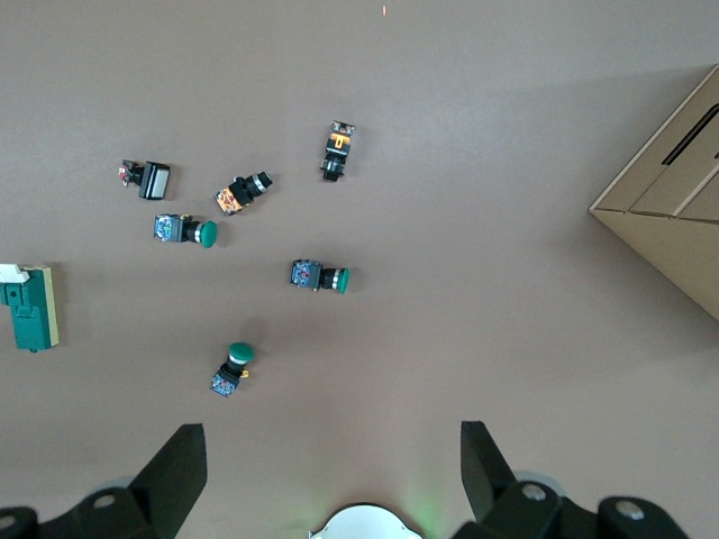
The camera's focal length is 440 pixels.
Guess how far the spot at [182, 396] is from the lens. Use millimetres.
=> roughly 678 mm
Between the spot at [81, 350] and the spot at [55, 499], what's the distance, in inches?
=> roughly 11 in
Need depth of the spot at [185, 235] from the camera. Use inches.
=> roughly 24 in
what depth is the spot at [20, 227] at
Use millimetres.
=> roughly 630 mm
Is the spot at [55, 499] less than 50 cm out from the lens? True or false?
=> false
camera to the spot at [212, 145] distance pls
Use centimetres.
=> roughly 60 cm
